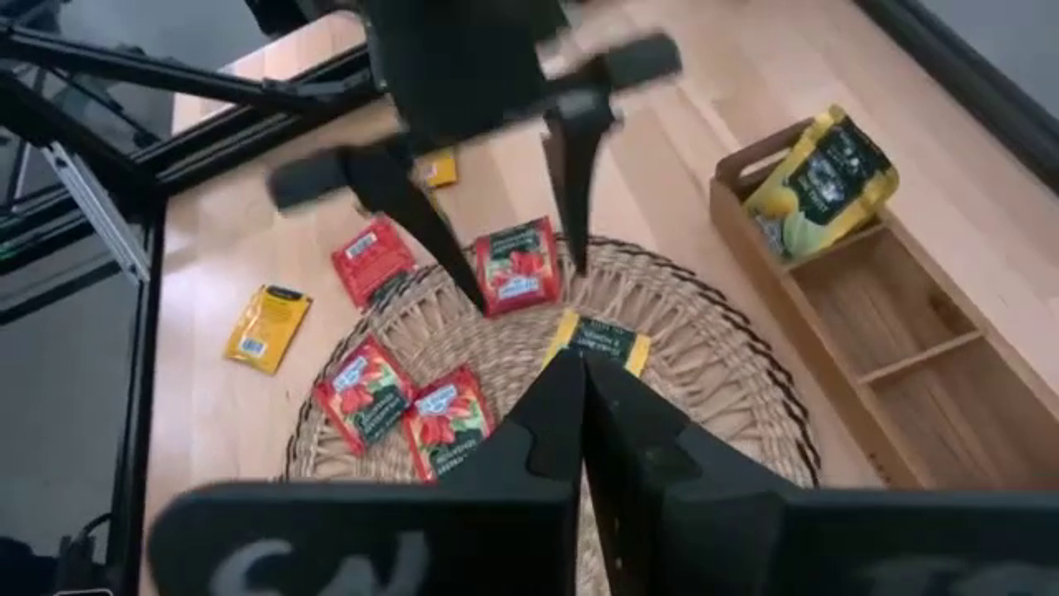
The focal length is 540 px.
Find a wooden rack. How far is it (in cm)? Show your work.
Location: (932, 391)
Edges: (821, 384), (942, 276)
Size in pixels = sqrt((942 - 821)^2 + (384 - 276)^2) = 162 px
Actual size ≈ 8.9 cm
Depth = focal length * actual size / size in pixels = 540 * 8.9 / 162 = 29.7 cm
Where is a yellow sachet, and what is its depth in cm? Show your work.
Location: (273, 313)
Edges: (248, 362), (286, 289)
Size in pixels = sqrt((286 - 248)^2 + (362 - 289)^2) = 82 px
Actual size ≈ 7.3 cm
Depth = focal length * actual size / size in pixels = 540 * 7.3 / 82 = 48.1 cm
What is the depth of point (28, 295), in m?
1.922
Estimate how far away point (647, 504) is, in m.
0.066
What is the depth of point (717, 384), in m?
0.351
